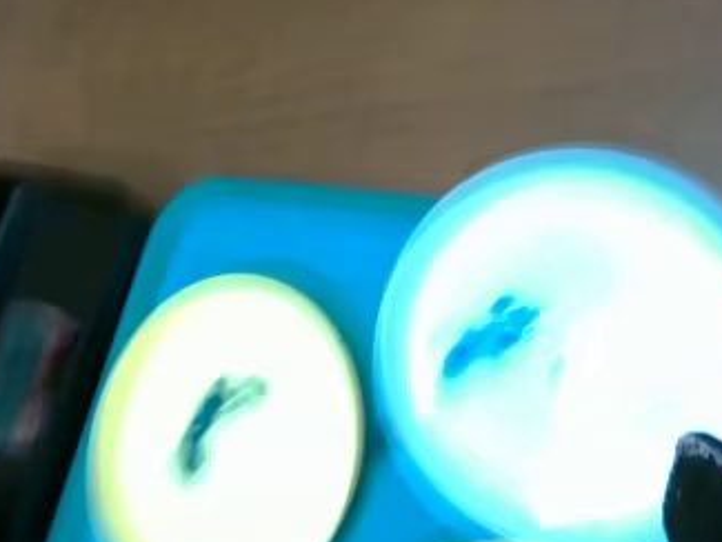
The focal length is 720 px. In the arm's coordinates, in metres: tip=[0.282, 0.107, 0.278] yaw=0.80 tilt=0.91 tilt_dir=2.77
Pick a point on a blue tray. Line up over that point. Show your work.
Blue tray: pixel (314, 234)
Going straight down, the gripper lands at: (598, 493)
Gap right in the image: about -0.153 m
Gap up in the image: about 0.155 m
Image right, in the arm's axes = (cos(yaw), sin(yaw)) = (cos(0.80), sin(0.80)) = (0.697, 0.717)
Image up, in the arm's axes = (-sin(yaw), cos(yaw)) = (-0.717, 0.697)
Move = gap right * image right + gap up * image up = -0.153 * (0.697, 0.717) + 0.155 * (-0.717, 0.697) = (-0.218, -0.002) m
New position = tip + move = (0.282, 0.107) + (-0.218, -0.002) = (0.064, 0.105) m
Length of the move = sqrt((-0.218)^2 + (-0.002)^2) = 0.218 m
Lined up to begin with (within 0.02 m)? 0.218 >= 0.02, so no
